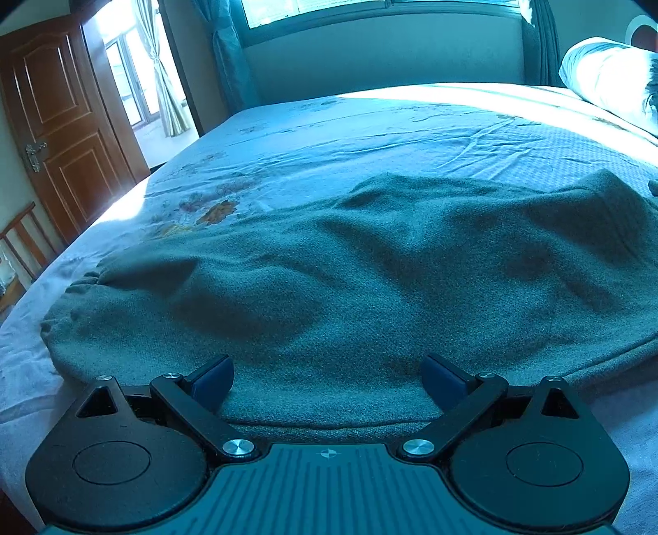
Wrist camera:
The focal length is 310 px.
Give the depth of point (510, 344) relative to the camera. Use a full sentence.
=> Point (510, 344) is at a depth of 5.3 inches.
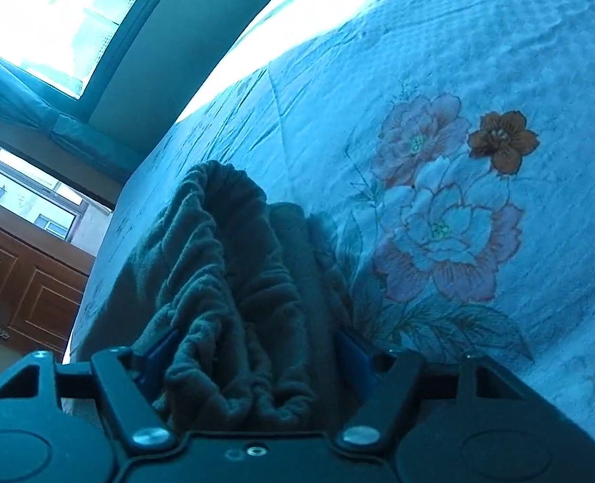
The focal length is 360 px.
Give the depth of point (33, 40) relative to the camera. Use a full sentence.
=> Point (33, 40) is at a depth of 55.0 inches.
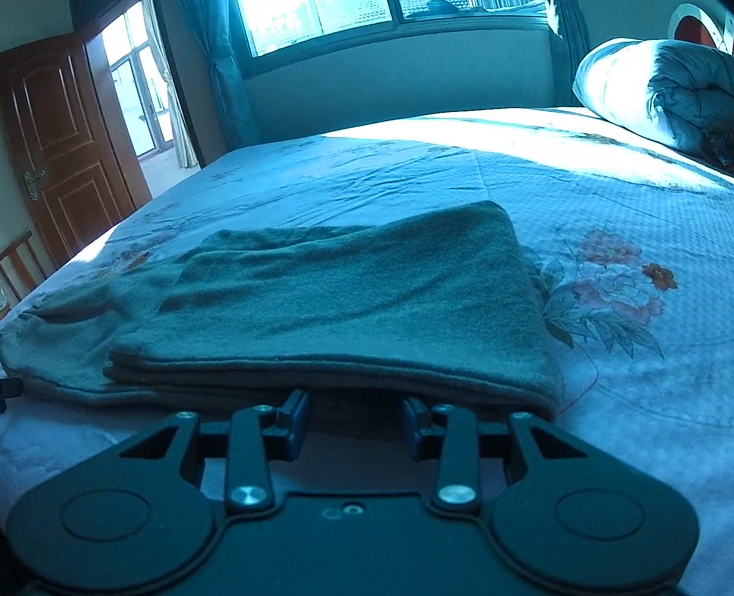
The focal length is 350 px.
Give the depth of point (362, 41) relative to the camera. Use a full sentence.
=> Point (362, 41) is at a depth of 54.2 inches.
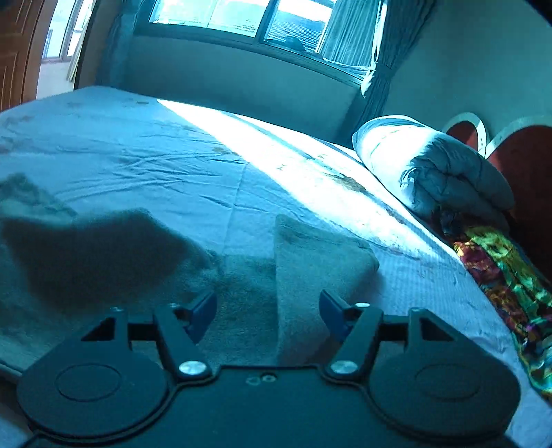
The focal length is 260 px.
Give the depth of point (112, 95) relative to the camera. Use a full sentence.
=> Point (112, 95) is at a depth of 33.9 inches.
